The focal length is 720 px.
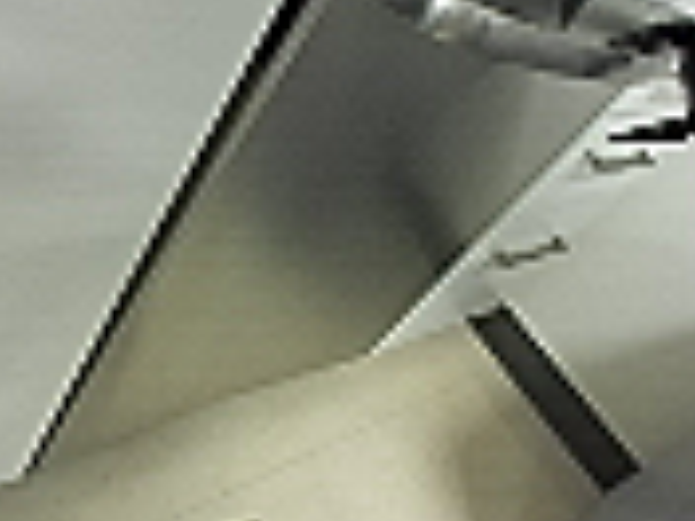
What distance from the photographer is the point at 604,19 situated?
70.1 cm

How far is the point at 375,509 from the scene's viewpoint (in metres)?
1.210

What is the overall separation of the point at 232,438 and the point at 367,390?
0.328 m

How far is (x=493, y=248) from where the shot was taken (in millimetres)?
1243

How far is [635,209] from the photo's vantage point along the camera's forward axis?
1437 mm

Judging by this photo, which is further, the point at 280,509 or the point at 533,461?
the point at 533,461

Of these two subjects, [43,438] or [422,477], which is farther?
[422,477]

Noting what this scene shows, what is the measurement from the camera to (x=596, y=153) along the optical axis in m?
1.128

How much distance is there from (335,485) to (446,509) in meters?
0.232

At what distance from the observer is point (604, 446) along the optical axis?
1541mm

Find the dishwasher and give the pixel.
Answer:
(390, 177)

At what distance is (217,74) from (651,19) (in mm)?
519

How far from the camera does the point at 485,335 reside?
1.709 metres

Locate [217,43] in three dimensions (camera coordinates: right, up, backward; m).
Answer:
(-0.083, 0.139, -0.459)

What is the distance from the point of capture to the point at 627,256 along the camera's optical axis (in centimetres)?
146.2

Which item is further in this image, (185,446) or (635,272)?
(635,272)

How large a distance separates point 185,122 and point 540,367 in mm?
1294

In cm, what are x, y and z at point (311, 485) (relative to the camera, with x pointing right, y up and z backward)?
(-5.7, -36.7, -117.3)
